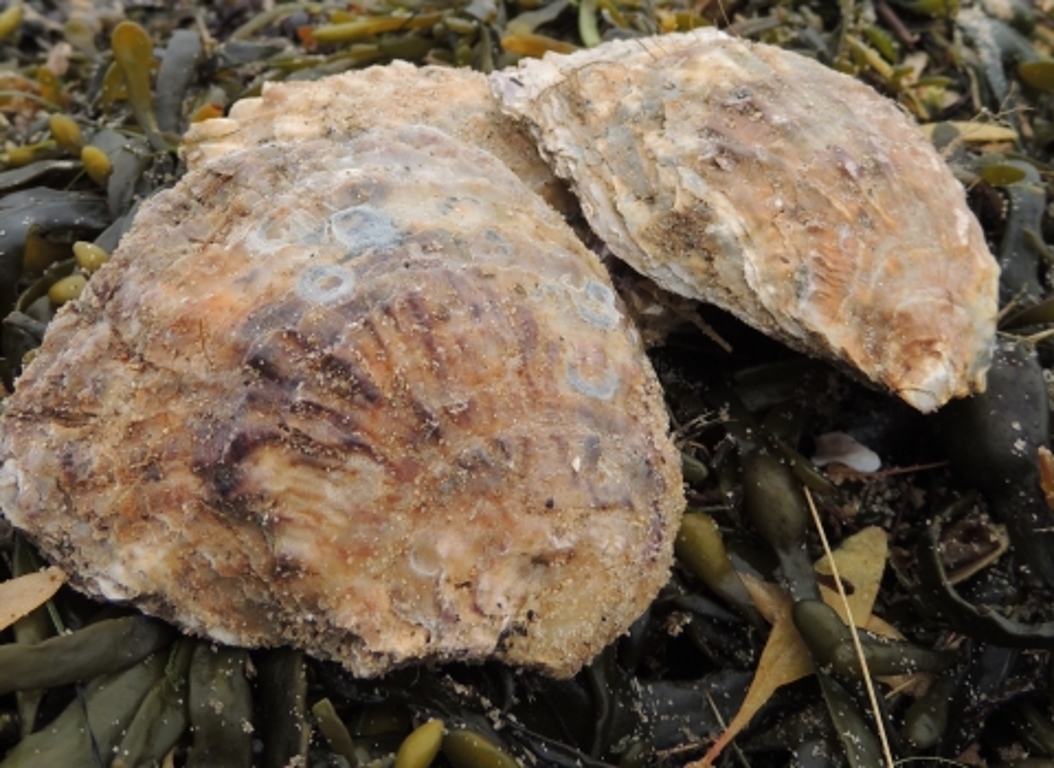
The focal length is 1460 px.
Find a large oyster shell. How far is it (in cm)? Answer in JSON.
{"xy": [774, 200], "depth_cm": 24.8}
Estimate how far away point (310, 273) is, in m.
0.228
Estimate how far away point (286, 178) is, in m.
0.247
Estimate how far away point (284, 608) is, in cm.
22.2
